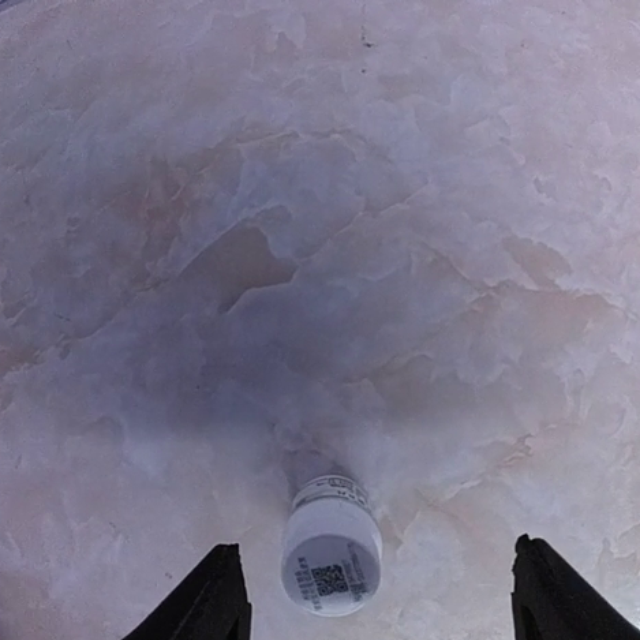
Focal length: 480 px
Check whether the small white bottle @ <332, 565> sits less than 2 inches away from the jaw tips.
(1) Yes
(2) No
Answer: 1
